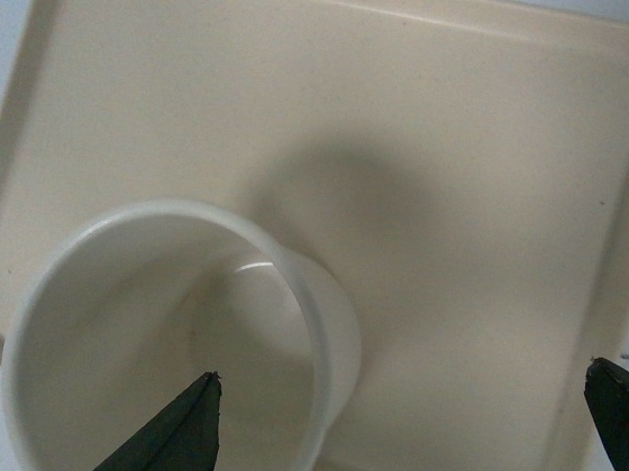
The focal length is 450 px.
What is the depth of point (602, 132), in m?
0.184
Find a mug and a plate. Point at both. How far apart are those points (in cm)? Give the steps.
Mug: pixel (156, 336), depth: about 18.3 cm
Plate: pixel (492, 168), depth: about 19.0 cm
Offset across the image: about 15.7 cm
Depth offset = 19.0 - 18.3 = 0.7 cm
Distance = sqrt(offset across the image^2 + depth offset^2) = sqrt(15.7^2 + 0.7^2) = 15.7 cm
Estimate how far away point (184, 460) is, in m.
0.082
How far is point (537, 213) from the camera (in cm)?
18.6
